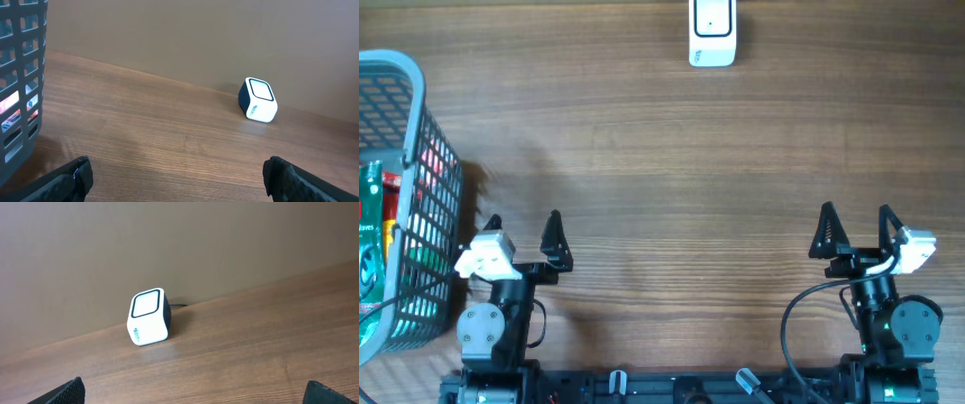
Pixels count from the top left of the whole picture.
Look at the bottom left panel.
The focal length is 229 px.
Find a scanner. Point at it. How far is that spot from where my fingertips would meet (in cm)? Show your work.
Where the fingertips would meet: pixel (193, 391), depth ~ 9.5 cm
Scanner: pixel (149, 316), depth ~ 50.4 cm
Forward = object depth - fingertip depth = 50.4 - 9.5 = 40.9 cm
Right of the fingertips ~ -9.8 cm
Down from the fingertips ~ -1.4 cm
Distance = sqrt(forward**2 + right**2 + down**2) = sqrt(40.9**2 + (-9.8)**2 + (-1.4)**2) = 42.1 cm
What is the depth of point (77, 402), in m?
0.09
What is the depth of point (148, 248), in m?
0.58
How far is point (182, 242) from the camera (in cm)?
57.2
